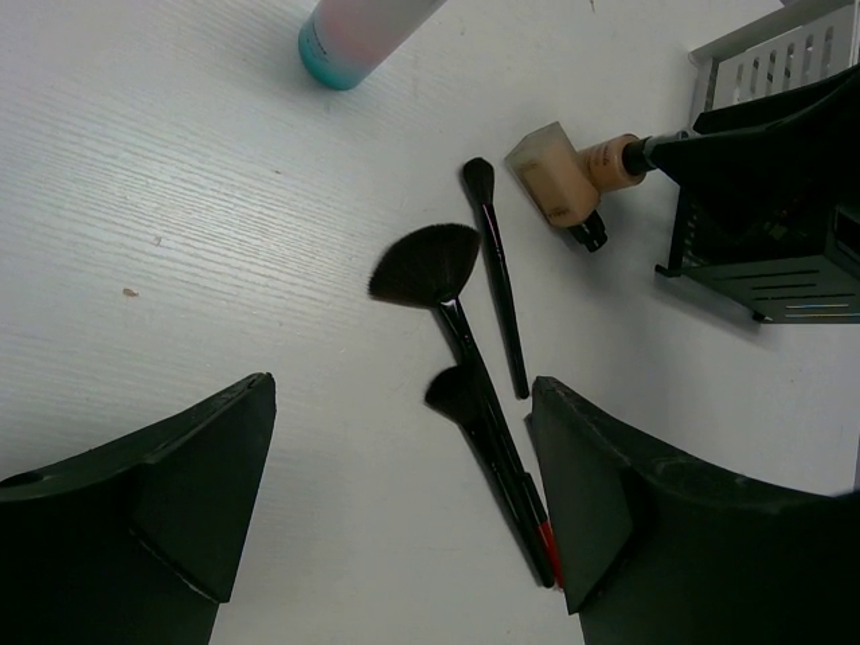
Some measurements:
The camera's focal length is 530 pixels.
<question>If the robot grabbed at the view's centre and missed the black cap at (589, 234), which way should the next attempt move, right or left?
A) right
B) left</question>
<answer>A</answer>
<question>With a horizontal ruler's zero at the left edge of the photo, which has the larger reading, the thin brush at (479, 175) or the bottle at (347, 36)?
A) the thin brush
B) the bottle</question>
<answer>A</answer>
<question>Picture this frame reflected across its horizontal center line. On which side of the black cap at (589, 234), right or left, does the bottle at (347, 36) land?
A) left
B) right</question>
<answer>A</answer>
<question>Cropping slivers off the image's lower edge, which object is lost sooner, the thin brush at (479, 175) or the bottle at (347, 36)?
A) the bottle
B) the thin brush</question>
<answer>B</answer>
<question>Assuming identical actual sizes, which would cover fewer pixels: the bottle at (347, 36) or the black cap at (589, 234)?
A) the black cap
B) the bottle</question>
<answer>A</answer>
